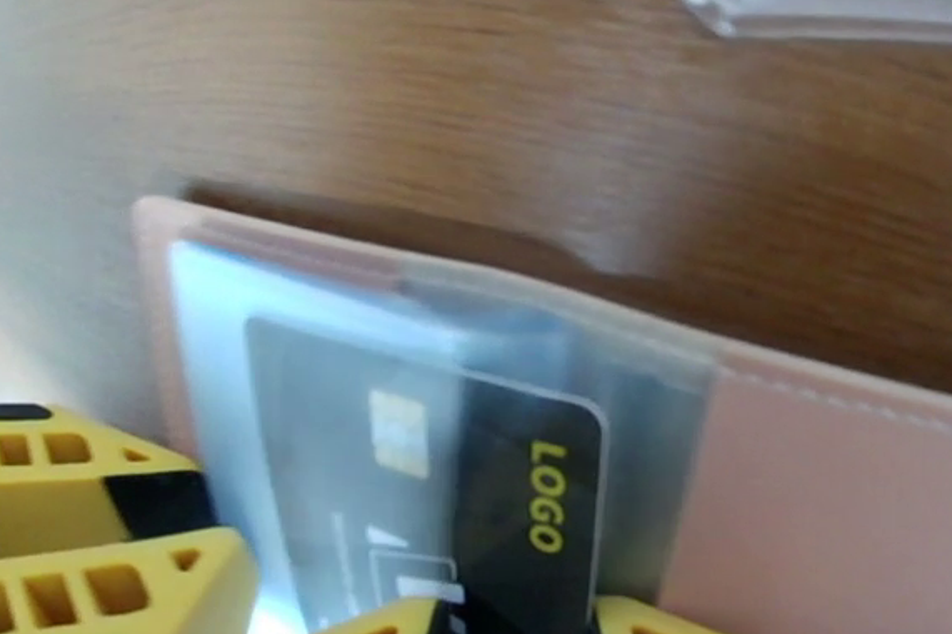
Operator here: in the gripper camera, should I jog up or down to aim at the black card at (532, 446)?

up

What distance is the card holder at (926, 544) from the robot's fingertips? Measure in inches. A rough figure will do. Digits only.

2

